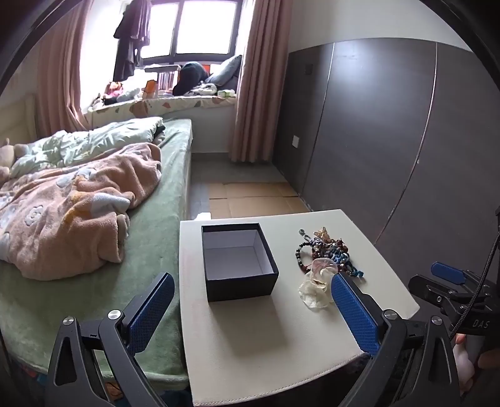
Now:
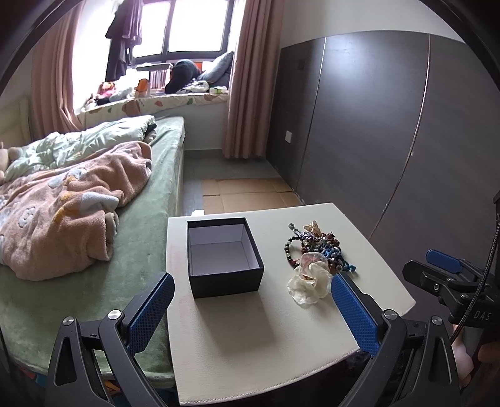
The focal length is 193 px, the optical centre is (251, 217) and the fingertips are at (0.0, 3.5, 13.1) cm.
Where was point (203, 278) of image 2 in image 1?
[219, 283]
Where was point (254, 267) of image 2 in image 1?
[268, 272]
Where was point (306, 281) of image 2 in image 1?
[317, 286]
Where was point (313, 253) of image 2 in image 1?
[323, 259]
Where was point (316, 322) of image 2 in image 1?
[325, 326]
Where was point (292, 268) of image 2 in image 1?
[303, 273]
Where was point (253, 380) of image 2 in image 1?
[265, 382]
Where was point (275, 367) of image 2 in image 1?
[286, 369]
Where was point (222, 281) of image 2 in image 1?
[237, 286]
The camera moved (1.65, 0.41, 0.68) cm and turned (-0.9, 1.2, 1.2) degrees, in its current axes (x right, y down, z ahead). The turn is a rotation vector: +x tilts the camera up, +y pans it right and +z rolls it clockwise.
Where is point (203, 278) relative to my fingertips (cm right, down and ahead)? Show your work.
Match in image 1: (219, 283)
Lens distortion: too large to triangulate
Depth ≈ 23.8 cm
Right of the camera ≈ -6.3 cm
Down from the camera ≈ 8.0 cm
Offset = (right, down, depth) − fingertips = (-6.3, 8.0, 23.8) − (0.0, 3.5, 13.1) = (-6.3, 4.5, 10.7) cm
Is that point where the fingertips would close? no
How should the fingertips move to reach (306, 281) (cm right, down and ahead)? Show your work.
Match in image 1: (317, 286)
Lens distortion: small
Without the rotation = (317, 286) rotated by (0.9, -1.2, -1.2) degrees = (314, 281)
Parallax in x = 314 − 306 = 8 px, too small to triangulate
Depth ≈ 27.8 cm
Right of the camera ≈ 8.5 cm
Down from the camera ≈ 9.8 cm
Offset = (right, down, depth) − fingertips = (8.5, 9.8, 27.8) − (0.0, 3.5, 13.1) = (8.5, 6.3, 14.7) cm
Is that point where the fingertips would close? no
